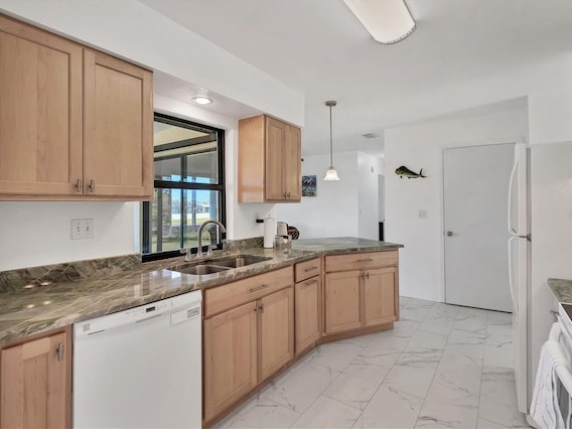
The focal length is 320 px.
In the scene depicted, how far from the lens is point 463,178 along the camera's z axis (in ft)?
13.5

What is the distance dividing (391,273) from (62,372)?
2.82m

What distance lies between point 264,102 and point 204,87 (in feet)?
2.29

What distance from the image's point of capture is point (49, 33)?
146 centimetres

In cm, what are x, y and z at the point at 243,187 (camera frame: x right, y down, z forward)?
(-40, -25, 298)

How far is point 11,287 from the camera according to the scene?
153cm

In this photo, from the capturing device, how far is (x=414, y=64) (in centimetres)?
262

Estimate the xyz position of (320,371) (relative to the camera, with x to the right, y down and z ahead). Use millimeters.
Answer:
(273, 1232, 2522)

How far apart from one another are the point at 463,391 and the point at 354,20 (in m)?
2.59

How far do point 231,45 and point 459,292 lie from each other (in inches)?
154

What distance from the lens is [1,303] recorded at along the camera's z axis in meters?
1.33

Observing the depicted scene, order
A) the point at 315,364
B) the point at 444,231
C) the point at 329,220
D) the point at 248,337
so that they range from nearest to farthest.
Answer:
the point at 248,337 → the point at 315,364 → the point at 444,231 → the point at 329,220

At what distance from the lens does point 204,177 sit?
112 inches

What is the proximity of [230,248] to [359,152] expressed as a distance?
173 inches

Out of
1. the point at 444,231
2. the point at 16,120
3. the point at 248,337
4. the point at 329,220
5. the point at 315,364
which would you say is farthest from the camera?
the point at 329,220

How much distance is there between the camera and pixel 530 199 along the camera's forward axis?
189 cm

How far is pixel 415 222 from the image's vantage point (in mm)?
4475

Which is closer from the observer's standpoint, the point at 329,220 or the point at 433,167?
the point at 433,167

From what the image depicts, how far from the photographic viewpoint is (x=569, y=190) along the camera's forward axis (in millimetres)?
1780

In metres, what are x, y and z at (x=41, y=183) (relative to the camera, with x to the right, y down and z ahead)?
(-1.11, -0.14, 1.43)

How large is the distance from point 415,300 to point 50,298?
4.18 meters

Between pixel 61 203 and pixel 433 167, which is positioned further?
pixel 433 167

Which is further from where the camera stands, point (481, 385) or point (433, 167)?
point (433, 167)
